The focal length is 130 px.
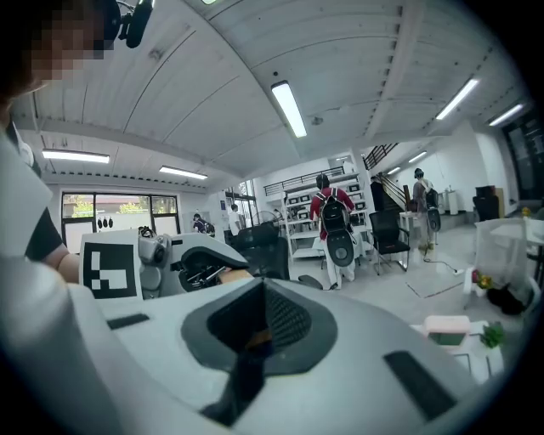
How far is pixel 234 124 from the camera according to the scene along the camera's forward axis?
187.3cm

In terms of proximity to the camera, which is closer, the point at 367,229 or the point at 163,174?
the point at 367,229

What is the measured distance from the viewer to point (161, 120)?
131.0 centimetres

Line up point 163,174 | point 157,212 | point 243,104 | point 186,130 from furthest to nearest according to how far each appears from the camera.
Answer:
point 157,212 → point 163,174 → point 186,130 → point 243,104

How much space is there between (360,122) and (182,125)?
3467 mm

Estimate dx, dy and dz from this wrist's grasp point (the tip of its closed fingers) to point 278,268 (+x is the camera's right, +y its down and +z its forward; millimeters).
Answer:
(122, 375, 918)

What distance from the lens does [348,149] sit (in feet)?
9.04

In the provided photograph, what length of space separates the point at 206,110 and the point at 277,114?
104.5 cm

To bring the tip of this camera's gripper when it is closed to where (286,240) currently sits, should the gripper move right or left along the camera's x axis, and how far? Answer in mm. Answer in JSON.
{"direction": "right", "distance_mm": 200}

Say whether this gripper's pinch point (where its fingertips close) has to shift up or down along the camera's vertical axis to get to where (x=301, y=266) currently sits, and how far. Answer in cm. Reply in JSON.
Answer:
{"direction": "down", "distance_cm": 107.9}

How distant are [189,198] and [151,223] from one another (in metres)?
1.54

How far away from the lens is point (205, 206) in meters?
4.72

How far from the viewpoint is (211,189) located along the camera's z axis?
4.58m

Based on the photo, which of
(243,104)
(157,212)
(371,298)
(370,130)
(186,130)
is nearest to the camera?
(371,298)

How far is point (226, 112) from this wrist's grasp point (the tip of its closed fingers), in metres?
2.27

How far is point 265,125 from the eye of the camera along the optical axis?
6.670 ft

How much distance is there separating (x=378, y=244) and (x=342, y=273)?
747 millimetres

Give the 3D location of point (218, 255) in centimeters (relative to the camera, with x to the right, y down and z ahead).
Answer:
(-6.2, 5.2, 16.6)

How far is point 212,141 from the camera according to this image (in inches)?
86.31

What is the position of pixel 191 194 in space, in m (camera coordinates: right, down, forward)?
(-2.616, -0.821, 4.225)

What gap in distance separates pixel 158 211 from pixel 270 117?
161.55 inches

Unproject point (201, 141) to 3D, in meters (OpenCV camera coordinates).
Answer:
(-1.217, -1.452, 2.112)

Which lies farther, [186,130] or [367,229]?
[367,229]

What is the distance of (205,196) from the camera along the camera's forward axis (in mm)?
4751

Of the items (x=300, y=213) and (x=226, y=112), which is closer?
(x=226, y=112)

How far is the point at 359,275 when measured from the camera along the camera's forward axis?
1.78 metres

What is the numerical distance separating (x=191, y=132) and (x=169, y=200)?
2.91 metres
